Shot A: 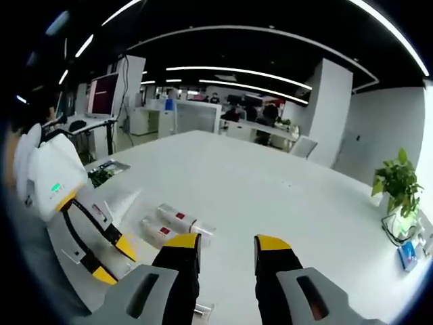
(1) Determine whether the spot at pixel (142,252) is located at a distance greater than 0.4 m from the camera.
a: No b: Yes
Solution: a
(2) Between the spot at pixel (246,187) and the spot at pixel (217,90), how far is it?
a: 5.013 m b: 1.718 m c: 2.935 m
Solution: a
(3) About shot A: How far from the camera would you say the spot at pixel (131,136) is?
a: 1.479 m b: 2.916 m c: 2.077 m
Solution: b
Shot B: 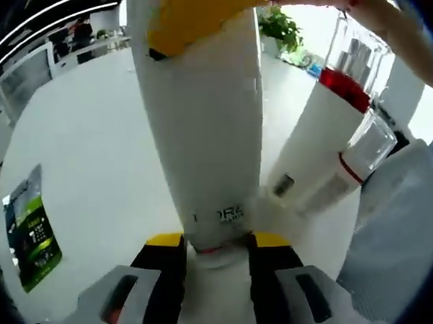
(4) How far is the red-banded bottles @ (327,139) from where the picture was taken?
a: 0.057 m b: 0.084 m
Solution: b
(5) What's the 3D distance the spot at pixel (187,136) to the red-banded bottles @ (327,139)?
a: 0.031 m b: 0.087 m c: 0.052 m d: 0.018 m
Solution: b
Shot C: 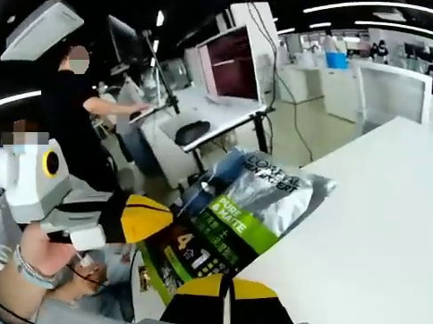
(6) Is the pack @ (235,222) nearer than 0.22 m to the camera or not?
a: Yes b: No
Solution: a
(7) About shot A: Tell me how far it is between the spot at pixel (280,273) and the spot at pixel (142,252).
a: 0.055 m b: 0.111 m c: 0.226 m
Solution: c
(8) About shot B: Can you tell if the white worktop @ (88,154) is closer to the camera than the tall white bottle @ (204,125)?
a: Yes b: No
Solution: b
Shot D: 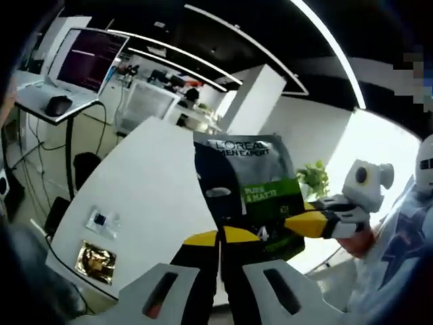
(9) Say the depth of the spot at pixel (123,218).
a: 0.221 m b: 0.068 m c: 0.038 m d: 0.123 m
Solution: a
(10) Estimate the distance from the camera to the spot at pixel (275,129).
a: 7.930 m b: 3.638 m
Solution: b
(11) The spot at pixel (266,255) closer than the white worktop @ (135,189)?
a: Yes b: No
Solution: a
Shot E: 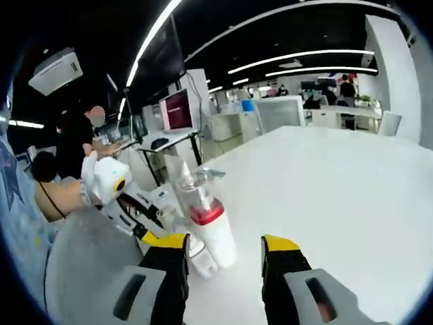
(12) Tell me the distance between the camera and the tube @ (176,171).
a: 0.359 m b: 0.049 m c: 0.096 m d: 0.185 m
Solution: d
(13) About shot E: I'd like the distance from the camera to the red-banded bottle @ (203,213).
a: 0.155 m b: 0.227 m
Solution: a
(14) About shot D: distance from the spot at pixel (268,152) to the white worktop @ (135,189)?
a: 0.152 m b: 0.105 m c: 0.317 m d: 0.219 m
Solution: c
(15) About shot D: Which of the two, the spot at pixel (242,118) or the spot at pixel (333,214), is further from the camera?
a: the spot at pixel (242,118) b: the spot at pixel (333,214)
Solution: a
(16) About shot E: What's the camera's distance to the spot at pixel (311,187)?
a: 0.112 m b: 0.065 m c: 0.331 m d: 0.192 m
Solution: c
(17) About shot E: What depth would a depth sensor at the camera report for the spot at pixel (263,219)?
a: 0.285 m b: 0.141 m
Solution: a
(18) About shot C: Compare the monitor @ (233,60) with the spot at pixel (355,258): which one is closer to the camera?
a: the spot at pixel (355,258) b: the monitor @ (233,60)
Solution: a
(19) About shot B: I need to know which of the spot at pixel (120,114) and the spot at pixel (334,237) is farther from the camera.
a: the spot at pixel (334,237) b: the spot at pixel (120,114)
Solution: b
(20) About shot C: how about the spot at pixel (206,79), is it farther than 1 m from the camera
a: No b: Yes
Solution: a
